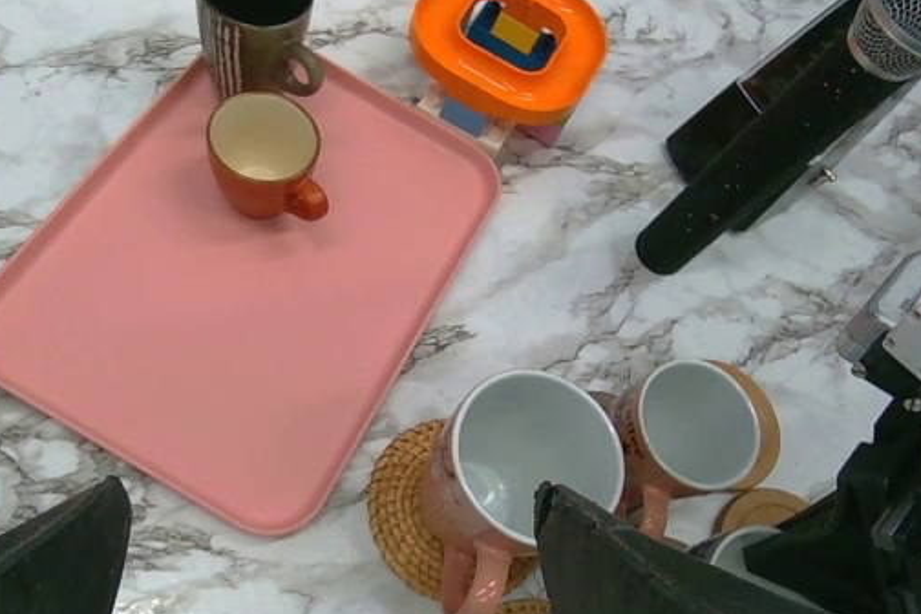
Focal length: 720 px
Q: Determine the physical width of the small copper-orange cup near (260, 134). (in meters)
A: 0.061 m.
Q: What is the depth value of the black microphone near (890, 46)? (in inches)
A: 12.5 in.
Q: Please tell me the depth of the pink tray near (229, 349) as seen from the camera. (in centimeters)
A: 41.7 cm.
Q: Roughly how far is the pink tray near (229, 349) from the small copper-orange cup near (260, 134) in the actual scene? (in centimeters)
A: 12.5 cm.
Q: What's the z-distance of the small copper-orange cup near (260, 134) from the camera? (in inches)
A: 16.1 in.
